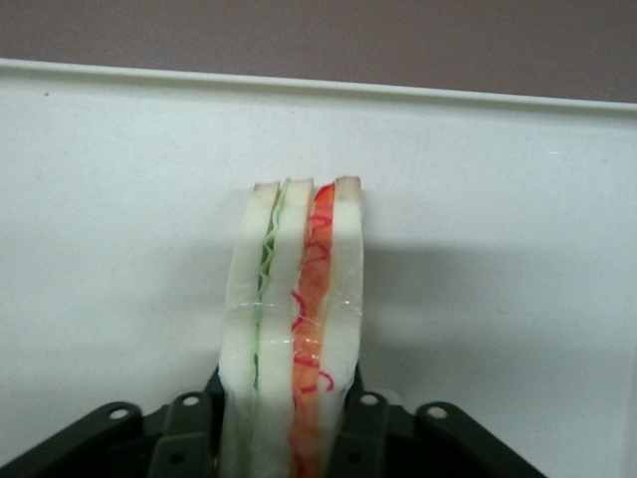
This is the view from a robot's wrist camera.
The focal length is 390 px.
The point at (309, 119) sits 183 millimetres from the camera.
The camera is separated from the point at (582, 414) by 209 millimetres.
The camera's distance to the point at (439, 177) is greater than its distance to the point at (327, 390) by 70 millimetres.
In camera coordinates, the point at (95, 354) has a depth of 190 millimetres.
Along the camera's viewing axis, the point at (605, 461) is 214 millimetres out.
